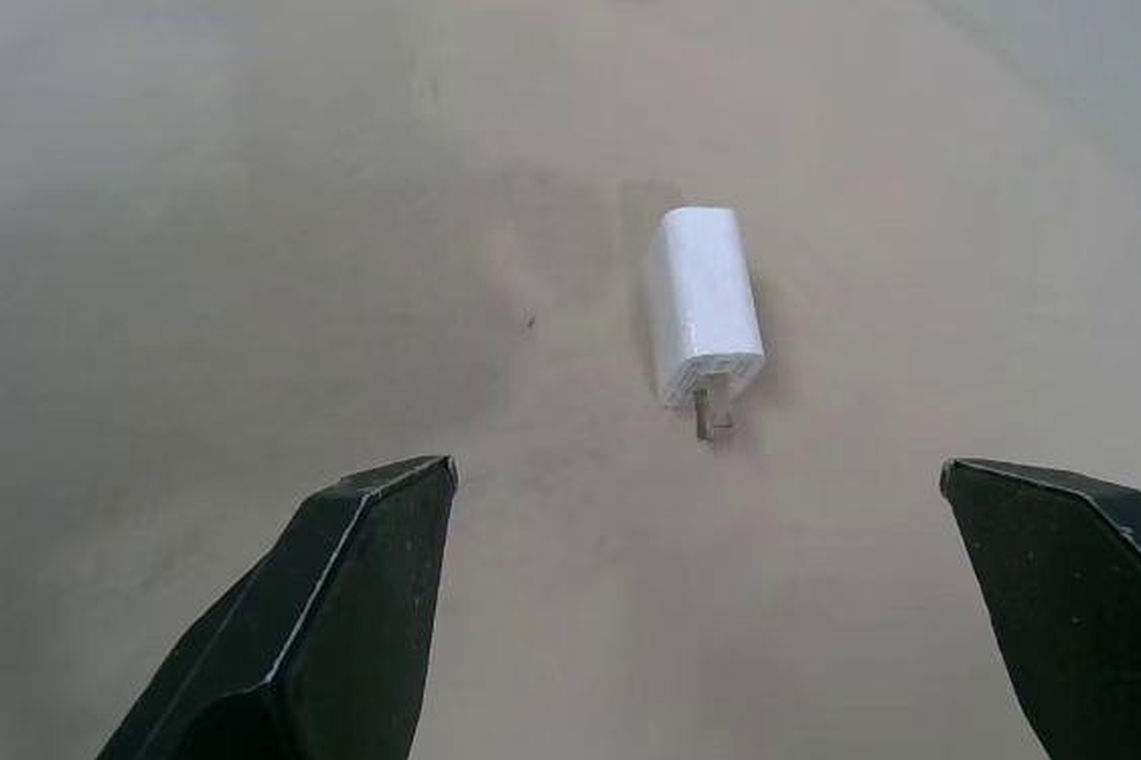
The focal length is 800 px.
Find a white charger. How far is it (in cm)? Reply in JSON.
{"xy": [710, 353], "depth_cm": 21.8}
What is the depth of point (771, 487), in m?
0.249
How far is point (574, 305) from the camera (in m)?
0.257
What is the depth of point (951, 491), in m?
0.103
